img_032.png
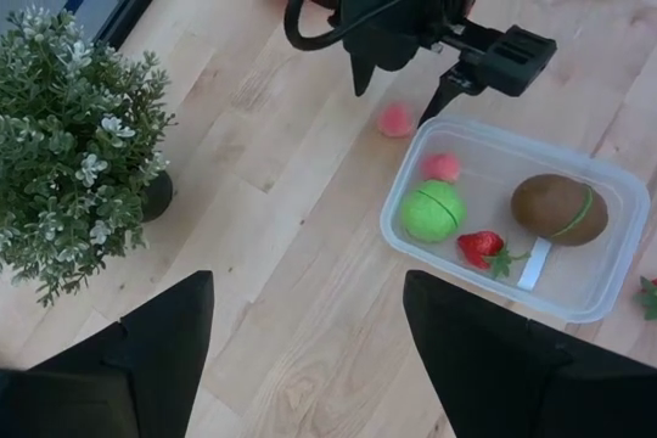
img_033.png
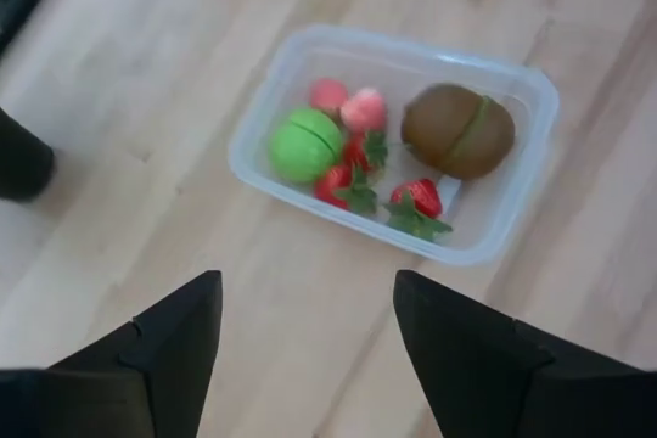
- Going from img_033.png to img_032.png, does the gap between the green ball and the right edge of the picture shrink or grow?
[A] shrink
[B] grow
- [A]
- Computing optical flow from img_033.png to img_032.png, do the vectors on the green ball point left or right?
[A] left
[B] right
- [B]
